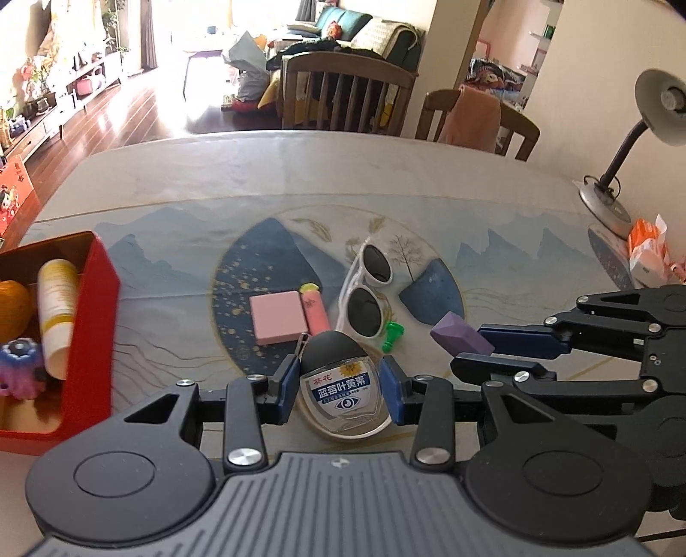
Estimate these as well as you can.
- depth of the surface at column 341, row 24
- 2.33 m
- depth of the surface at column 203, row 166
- 0.40 m
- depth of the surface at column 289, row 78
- 0.93 m
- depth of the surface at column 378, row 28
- 1.61 m
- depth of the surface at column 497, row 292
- 0.33 m
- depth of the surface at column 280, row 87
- 1.62 m
